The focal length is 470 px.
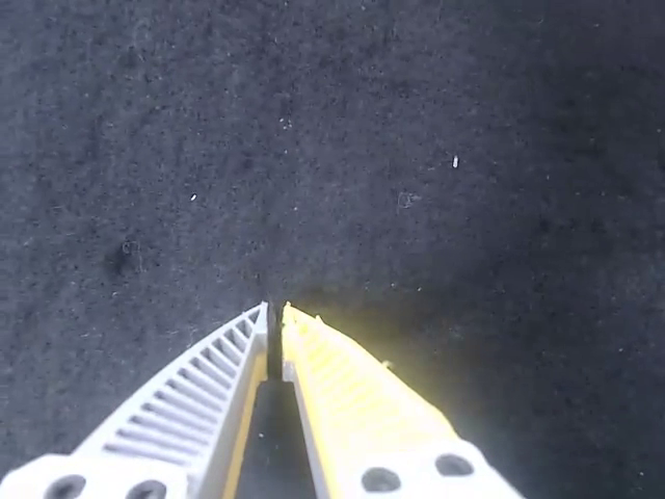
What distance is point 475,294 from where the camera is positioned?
0.138 metres

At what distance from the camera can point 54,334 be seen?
0.137 meters

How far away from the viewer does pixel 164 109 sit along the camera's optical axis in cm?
14.5

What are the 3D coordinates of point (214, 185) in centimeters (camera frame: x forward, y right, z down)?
(14.2, -3.2, -1.7)

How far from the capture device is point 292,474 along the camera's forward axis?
0.131 m

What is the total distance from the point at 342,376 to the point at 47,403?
0.092 meters

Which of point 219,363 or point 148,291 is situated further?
point 148,291

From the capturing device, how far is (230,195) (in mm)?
141

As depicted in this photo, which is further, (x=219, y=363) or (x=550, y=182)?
(x=550, y=182)

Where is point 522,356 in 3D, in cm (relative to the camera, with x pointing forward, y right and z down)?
(13.5, 5.8, 3.2)

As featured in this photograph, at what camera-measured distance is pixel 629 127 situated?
14.3 centimetres

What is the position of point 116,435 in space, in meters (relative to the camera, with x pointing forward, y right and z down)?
(0.080, -0.034, 0.032)

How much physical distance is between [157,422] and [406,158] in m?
0.099

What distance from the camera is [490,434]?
0.436 ft

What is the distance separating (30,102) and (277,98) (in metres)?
0.076

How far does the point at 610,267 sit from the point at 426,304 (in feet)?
0.180

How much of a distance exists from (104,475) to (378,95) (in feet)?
0.395

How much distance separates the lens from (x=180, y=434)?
81mm

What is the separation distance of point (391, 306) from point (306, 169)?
1.88 inches

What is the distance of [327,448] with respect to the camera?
0.263 feet

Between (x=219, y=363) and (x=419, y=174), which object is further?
(x=419, y=174)
